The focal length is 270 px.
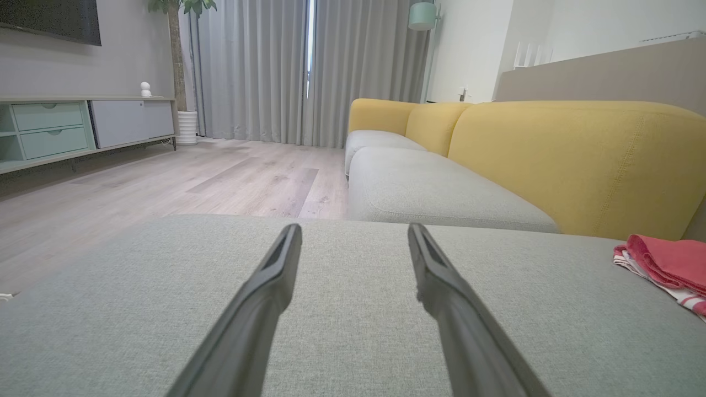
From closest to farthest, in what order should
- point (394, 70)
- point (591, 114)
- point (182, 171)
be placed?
point (591, 114) < point (182, 171) < point (394, 70)

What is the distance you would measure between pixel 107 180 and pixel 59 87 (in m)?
0.805

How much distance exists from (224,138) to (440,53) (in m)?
2.851

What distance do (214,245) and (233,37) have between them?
3767 millimetres

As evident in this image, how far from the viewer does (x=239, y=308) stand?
6.7 cm

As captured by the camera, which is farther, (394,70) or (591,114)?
(394,70)

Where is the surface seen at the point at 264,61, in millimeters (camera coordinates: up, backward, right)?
(1851, -3305, -1099)

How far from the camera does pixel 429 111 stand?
83.37 inches

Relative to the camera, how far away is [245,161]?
244.0 centimetres

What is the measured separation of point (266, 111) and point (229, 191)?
2208 mm

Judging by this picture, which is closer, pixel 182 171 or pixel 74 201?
pixel 74 201

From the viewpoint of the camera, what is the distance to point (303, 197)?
1705mm

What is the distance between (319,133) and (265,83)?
35.60 inches

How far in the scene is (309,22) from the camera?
3174 millimetres

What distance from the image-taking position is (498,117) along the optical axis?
46.16 inches

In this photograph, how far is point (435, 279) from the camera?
0.077 meters

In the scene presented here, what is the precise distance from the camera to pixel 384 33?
3234 millimetres

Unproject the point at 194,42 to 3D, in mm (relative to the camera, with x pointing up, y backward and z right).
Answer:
(2042, -3187, -1922)

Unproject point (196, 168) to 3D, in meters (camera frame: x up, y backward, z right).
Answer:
(0.327, -2.080, -1.219)

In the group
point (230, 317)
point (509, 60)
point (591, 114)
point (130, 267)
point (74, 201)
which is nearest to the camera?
point (230, 317)

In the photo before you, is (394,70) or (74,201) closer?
(74,201)

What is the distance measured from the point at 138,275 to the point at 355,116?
2678mm

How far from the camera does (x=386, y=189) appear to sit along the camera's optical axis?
79.3cm
